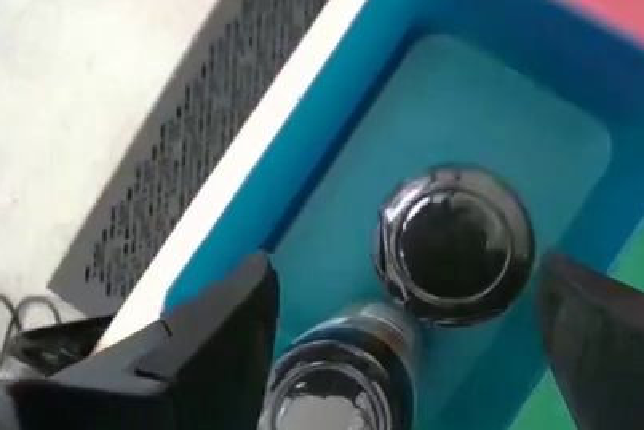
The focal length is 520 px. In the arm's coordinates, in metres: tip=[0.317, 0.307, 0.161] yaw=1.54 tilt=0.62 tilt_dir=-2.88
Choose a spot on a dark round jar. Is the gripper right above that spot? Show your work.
Dark round jar: at (453, 243)
Going straight down, the gripper lands at: (418, 287)
Offset right in the image ≈ 0.010 m
Offset up in the image ≈ 0.011 m
Image right, in the arm's axes = (cos(yaw), sin(yaw)) = (cos(1.54), sin(1.54)) = (0.031, 1.000)
Image up, in the arm's axes = (-sin(yaw), cos(yaw)) = (-1.000, 0.031)
Move = offset right × image right + offset up × image up = 0.010 × (0.031, 1.000) + 0.011 × (-1.000, 0.031) = (-0.011, 0.010) m
New position = tip + move = (0.317, 0.307) + (-0.011, 0.010) = (0.306, 0.317) m
Distance to move = √((-0.011)² + 0.010²) = 0.015 m
Lined up (within 0.02 m)? 0.015 < 0.02, so yes
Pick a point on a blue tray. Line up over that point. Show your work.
Blue tray: at (542, 120)
Going straight down, the gripper lands at: (418, 287)
Offset right in the image ≈ 0.053 m
Offset up in the image ≈ 0.082 m
Image right, in the arm's axes = (cos(yaw), sin(yaw)) = (cos(1.54), sin(1.54)) = (0.031, 1.000)
Image up, in the arm's axes = (-sin(yaw), cos(yaw)) = (-1.000, 0.031)
Move = offset right × image right + offset up × image up = 0.053 × (0.031, 1.000) + 0.082 × (-1.000, 0.031) = (-0.080, 0.056) m
New position = tip + move = (0.317, 0.307) + (-0.080, 0.056) = (0.237, 0.363) m
Distance to move = √((-0.080)² + 0.056²) = 0.098 m
Lined up to begin with (within 0.02 m)? 0.098 ≥ 0.02, so no
